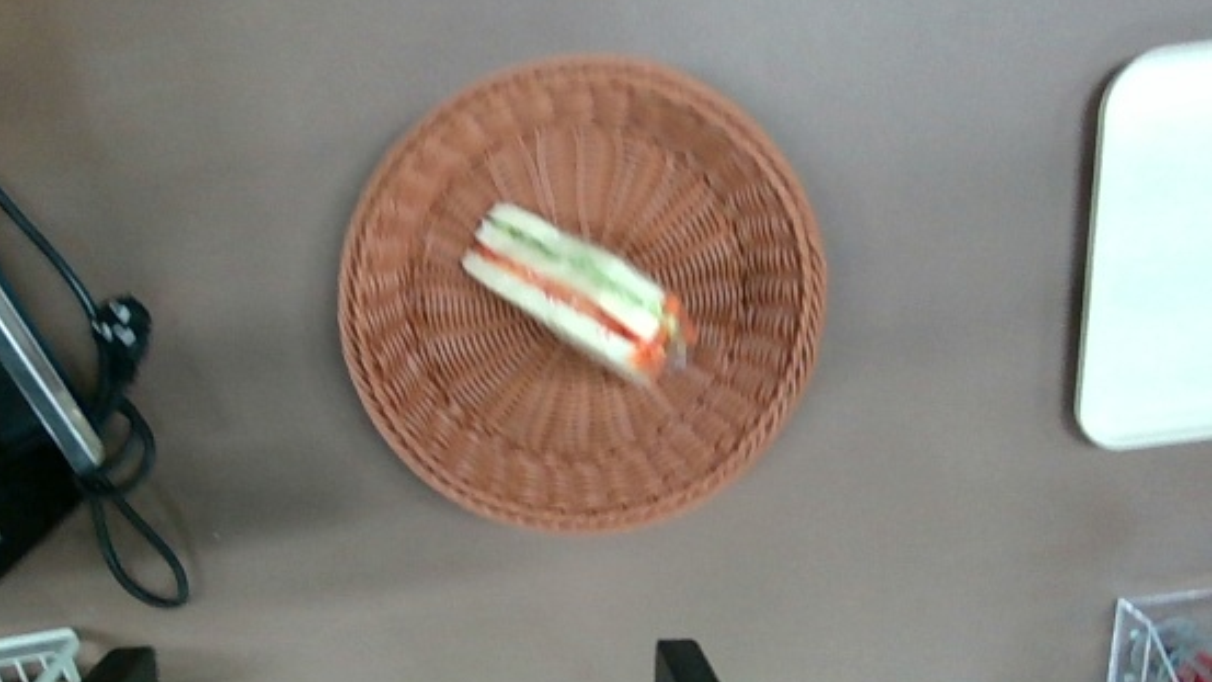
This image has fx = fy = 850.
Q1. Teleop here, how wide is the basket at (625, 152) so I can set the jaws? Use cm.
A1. around 29.1 cm

